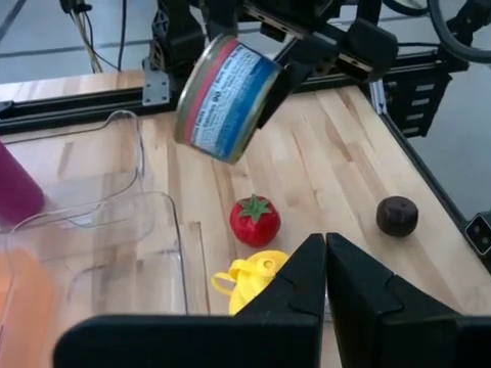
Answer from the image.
If the red tomato at pixel (255, 220) and the dark round fruit at pixel (396, 209) swapped places, which one would move leftward in the picture, the red tomato at pixel (255, 220) or the dark round fruit at pixel (396, 209)?
The dark round fruit
Is it accurate to tell a viewer of this photo that the dark round fruit at pixel (396, 209) sits on the left side of the red tomato at pixel (255, 220)?
No
